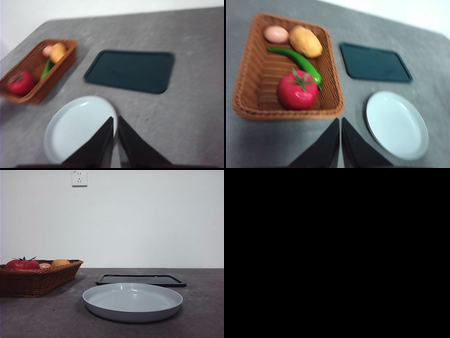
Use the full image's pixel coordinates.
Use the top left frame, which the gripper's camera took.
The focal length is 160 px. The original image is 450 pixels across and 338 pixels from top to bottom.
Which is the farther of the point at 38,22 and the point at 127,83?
the point at 38,22

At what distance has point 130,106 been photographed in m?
0.407

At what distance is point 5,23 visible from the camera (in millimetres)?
1127

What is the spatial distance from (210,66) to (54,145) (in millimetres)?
445

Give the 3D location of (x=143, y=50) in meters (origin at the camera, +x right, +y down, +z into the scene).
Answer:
(0.098, -0.113, 0.535)

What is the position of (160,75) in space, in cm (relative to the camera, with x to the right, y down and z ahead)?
(12.7, -2.2, 43.9)

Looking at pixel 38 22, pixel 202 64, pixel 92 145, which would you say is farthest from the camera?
pixel 38 22

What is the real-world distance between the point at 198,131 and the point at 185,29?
0.372 m

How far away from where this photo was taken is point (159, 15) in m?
0.654

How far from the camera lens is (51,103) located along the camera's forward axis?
490 millimetres

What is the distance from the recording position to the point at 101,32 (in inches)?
27.25

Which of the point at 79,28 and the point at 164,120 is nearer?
the point at 164,120

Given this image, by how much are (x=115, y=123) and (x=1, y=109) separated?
41.8cm

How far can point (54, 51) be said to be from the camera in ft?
1.851

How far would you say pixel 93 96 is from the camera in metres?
0.437

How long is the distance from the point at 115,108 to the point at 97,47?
304mm

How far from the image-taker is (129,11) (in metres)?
0.735
